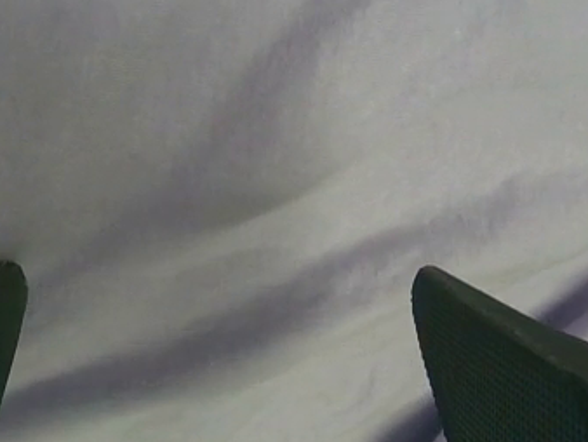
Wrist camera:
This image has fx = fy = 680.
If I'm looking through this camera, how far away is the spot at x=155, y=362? It's about 18.2 centimeters away.
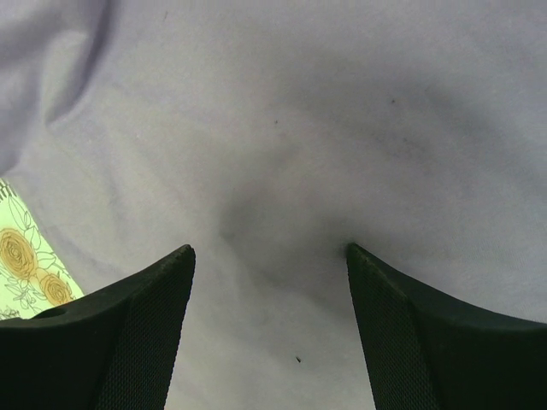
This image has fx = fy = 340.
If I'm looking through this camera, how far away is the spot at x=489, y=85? It's about 11.7 centimeters away.
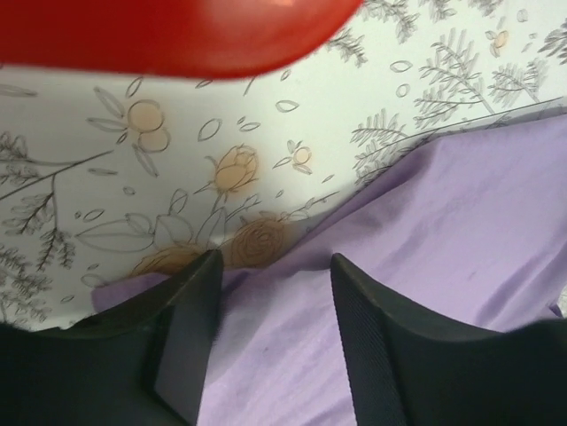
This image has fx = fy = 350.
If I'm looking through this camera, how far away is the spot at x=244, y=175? It's about 13.7 centimeters away.
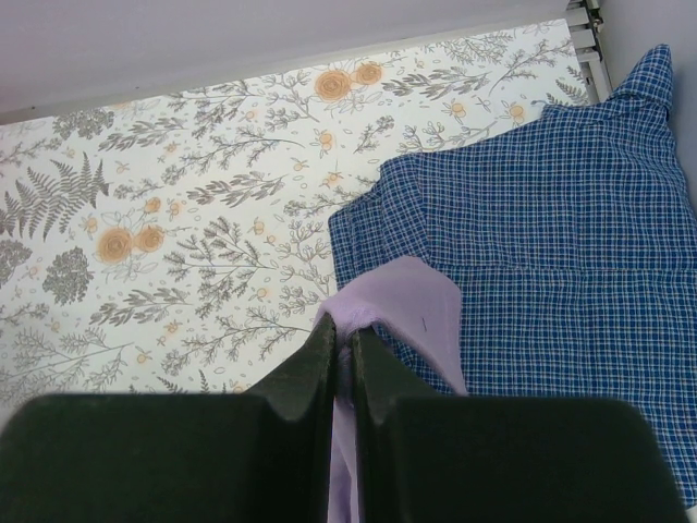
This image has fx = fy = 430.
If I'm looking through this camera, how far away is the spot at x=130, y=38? It's about 45.4 centimeters away.
